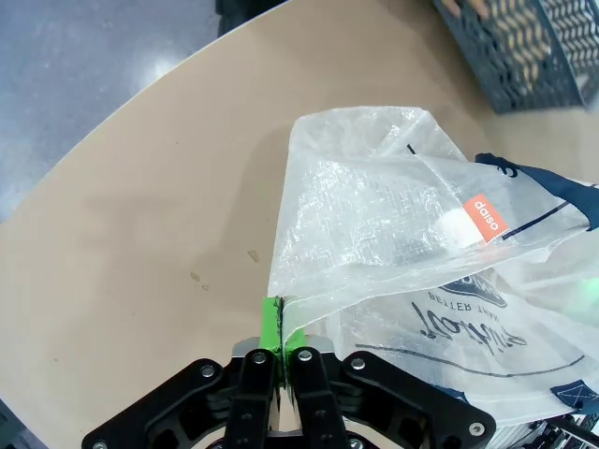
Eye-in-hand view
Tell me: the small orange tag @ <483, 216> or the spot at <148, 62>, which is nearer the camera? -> the small orange tag @ <483, 216>
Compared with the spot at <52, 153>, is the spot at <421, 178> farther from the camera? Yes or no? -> no
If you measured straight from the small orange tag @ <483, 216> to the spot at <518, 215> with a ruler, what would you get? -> 0.054 meters
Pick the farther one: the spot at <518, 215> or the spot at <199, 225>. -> the spot at <199, 225>
